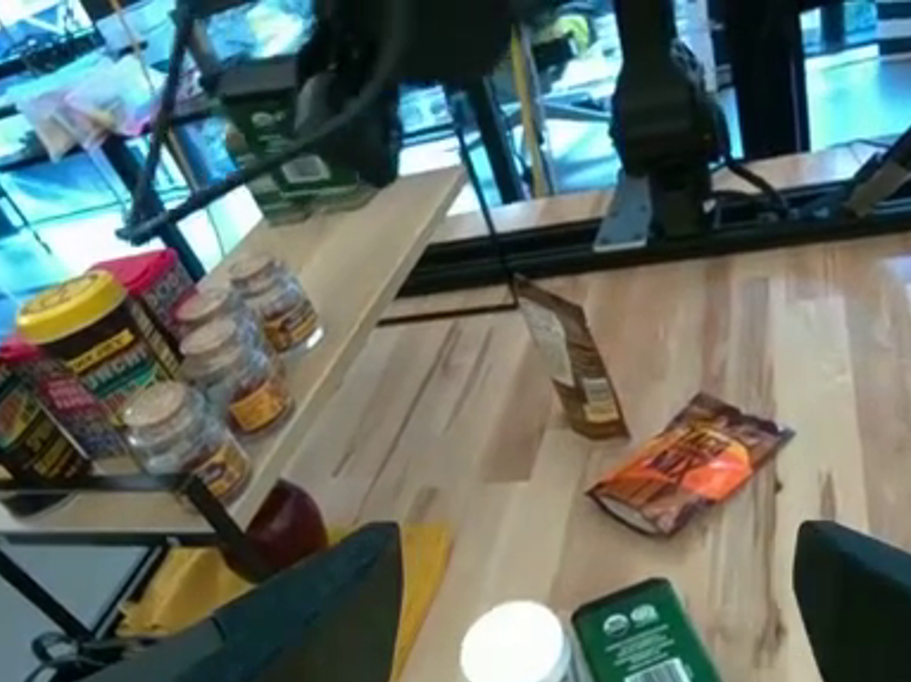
From the hand camera's perspective, the white-lidded seasoning jar at pixel (519, 664) is offset from the gripper centerline by 140mm down.
I need to move sideways to line up with the white-lidded seasoning jar at pixel (519, 664), and the move is 10mm left.
